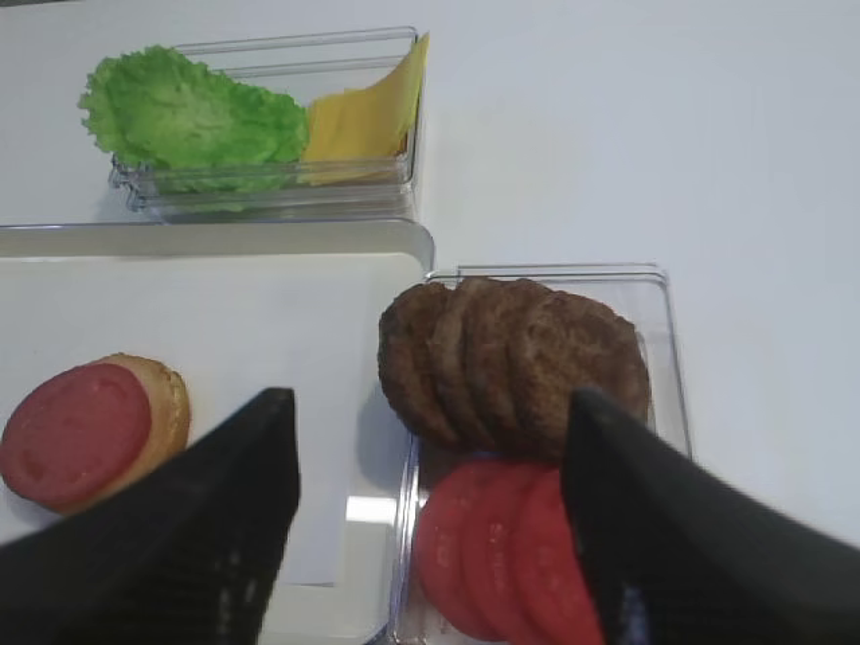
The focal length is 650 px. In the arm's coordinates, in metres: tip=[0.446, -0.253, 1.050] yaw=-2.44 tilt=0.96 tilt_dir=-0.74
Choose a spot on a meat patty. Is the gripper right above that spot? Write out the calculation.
Meat patty: pixel (407, 323)
Spot straight below the gripper: (507, 605)
Offset right in the picture ≈ -0.038 m
Offset up in the picture ≈ 0.120 m
Picture right, in the arm's axes = (cos(yaw), sin(yaw)) = (cos(-2.44), sin(-2.44)) = (-0.764, -0.645)
Picture up, in the arm's axes = (-sin(yaw), cos(yaw)) = (0.645, -0.764)
Move = offset right × picture right + offset up × picture up = -0.038 × (-0.764, -0.645) + 0.120 × (0.645, -0.764) = (0.106, -0.067) m
Goal = tip + move = (0.446, -0.253) + (0.106, -0.067) = (0.552, -0.320) m
Length of the move = √(0.106² + (-0.067)²) = 0.125 m
Lined up (within 0.02 m)? 0.125 ≥ 0.02, so no
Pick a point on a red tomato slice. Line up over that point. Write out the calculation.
Red tomato slice: pixel (547, 574)
Spot straight below the gripper: (507, 605)
Offset right in the picture ≈ 0.018 m
Offset up in the picture ≈ 0.012 m
Picture right, in the arm's axes = (cos(yaw), sin(yaw)) = (cos(-2.44), sin(-2.44)) = (-0.764, -0.645)
Picture up, in the arm's axes = (-sin(yaw), cos(yaw)) = (0.645, -0.764)
Move = offset right × picture right + offset up × picture up = 0.018 × (-0.764, -0.645) + 0.012 × (0.645, -0.764) = (-0.006, -0.021) m
Goal = tip + move = (0.446, -0.253) + (-0.006, -0.021) = (0.440, -0.274) m
Length of the move = √((-0.006)² + (-0.021)²) = 0.022 m
Lined up before moving (within 0.02 m)? 0.022 ≥ 0.02, so no
